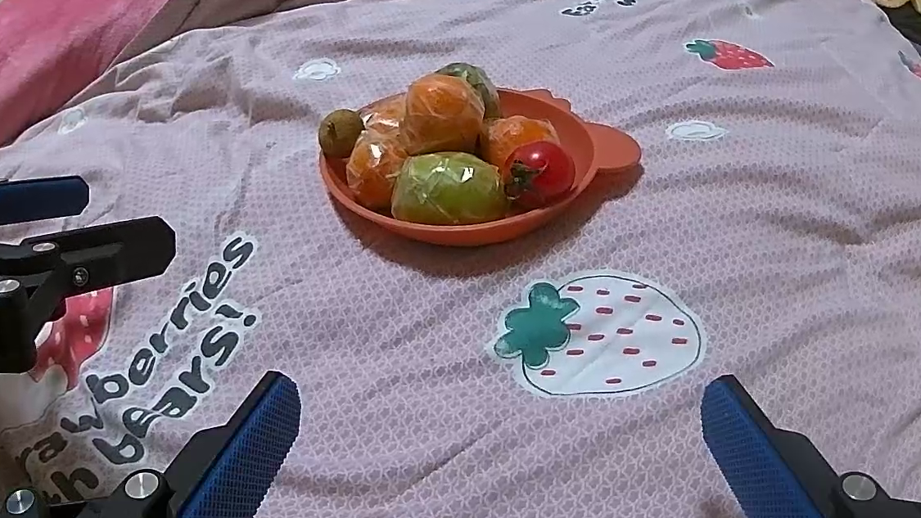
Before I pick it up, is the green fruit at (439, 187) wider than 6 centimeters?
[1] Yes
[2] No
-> [2] No
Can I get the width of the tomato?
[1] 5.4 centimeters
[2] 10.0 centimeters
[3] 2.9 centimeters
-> [3] 2.9 centimeters
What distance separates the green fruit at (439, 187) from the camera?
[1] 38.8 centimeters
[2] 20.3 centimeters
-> [2] 20.3 centimeters
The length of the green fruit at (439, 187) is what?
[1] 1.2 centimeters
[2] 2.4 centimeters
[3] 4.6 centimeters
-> [3] 4.6 centimeters
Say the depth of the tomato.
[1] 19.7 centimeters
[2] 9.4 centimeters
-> [1] 19.7 centimeters
